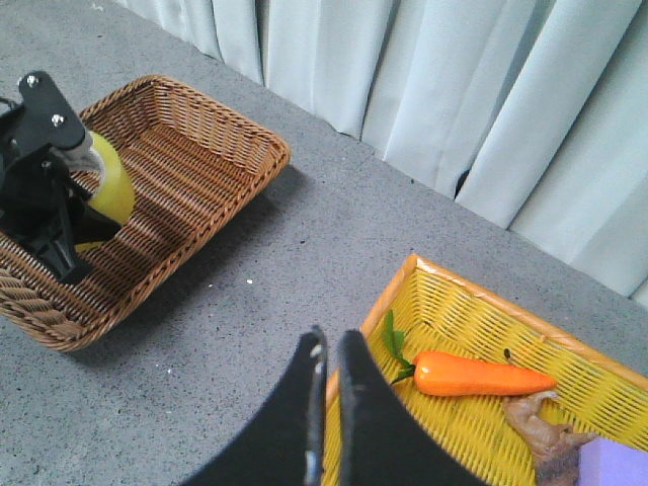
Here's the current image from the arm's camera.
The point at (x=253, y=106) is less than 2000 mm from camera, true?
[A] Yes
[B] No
A
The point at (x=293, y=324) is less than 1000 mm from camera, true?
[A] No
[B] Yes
B
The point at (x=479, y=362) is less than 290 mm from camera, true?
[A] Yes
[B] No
B
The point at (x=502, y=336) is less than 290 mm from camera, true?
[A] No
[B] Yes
A
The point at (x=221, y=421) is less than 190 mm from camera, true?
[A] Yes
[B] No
B
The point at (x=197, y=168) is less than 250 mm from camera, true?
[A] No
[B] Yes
A
